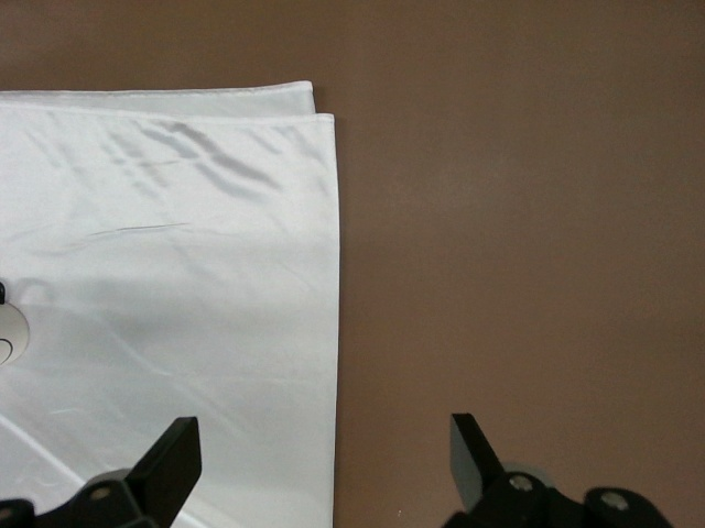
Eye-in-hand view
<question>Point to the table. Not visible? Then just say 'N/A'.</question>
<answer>x=518, y=220</answer>
